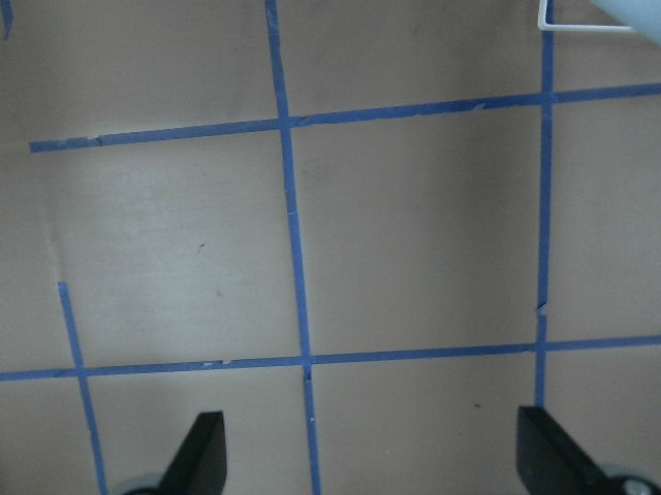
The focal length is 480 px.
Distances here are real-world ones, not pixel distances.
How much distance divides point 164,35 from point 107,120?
0.095 m

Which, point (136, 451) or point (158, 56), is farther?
point (136, 451)

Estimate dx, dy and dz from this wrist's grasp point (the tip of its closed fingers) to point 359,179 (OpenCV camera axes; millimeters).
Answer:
(14, -123, 293)

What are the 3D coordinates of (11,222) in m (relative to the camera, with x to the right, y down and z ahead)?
(-0.322, -0.027, 0.480)

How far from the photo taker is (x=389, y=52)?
0.424 metres

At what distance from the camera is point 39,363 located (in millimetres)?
517

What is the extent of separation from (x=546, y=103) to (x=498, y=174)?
0.074 m

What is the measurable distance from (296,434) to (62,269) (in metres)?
0.301

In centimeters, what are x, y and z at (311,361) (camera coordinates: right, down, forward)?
(-2.2, 11.8, 50.2)

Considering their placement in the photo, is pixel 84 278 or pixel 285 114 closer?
pixel 285 114

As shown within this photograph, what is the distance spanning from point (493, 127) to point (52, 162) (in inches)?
16.49

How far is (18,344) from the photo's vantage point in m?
0.512

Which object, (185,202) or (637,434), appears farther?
(637,434)

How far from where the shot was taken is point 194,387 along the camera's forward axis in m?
0.516

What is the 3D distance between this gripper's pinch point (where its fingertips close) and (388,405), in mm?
370

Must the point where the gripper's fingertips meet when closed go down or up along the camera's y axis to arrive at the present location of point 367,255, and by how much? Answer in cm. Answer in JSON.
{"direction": "up", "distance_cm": 5.2}

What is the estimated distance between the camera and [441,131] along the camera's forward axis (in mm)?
439

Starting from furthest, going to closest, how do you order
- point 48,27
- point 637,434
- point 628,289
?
point 637,434
point 628,289
point 48,27

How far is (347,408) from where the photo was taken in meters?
0.514

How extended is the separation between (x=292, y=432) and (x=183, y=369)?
0.137 metres

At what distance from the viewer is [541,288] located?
0.471m

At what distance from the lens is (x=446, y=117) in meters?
0.435

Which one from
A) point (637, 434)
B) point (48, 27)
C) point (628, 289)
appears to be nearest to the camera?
point (48, 27)

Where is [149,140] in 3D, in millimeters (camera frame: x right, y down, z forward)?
(-173, -103, 454)

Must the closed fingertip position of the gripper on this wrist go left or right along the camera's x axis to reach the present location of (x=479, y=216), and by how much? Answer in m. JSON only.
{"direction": "right", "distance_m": 0.128}

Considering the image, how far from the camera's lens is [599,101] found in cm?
42.6

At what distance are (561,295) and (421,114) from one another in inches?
8.83
